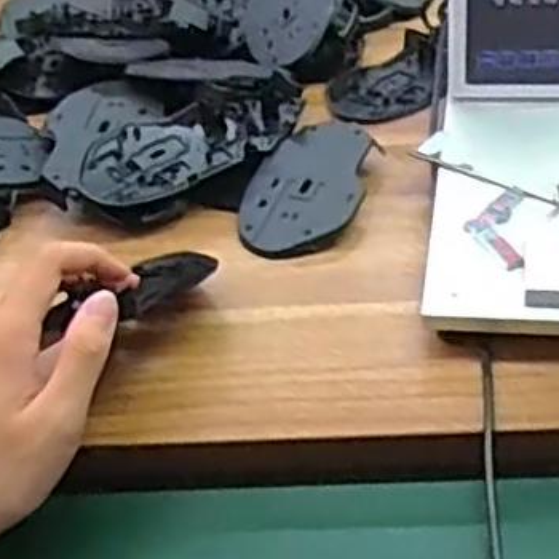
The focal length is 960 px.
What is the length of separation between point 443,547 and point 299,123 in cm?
30.3

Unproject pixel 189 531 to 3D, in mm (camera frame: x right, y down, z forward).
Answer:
(-42, 117, 444)

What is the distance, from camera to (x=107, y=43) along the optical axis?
26.97 inches

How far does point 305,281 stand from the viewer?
1.776 feet

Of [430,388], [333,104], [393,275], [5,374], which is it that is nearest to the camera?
[5,374]

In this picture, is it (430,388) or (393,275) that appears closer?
(430,388)

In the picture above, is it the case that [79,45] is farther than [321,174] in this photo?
Yes

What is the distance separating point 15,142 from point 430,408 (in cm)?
34.9

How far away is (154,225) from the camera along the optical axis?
0.580 m

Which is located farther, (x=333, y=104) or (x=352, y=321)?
(x=333, y=104)

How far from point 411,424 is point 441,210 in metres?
0.132

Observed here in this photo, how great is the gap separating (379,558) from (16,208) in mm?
331

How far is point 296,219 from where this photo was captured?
1.863 ft

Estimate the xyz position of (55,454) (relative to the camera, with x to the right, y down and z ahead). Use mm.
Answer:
(-96, 75, 411)

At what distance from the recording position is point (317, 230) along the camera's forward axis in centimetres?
55.3

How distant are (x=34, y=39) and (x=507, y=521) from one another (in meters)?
0.533

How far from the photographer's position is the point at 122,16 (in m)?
0.799

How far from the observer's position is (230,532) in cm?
44.2

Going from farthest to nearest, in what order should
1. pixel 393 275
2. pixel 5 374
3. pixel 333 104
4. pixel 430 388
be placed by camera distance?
1. pixel 333 104
2. pixel 393 275
3. pixel 430 388
4. pixel 5 374

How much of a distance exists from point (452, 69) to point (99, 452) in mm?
327

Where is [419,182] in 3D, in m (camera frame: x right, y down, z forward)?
(0.086, -0.060, 0.592)

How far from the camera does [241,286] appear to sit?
55.0 cm

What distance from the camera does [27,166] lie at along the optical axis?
63.9 cm
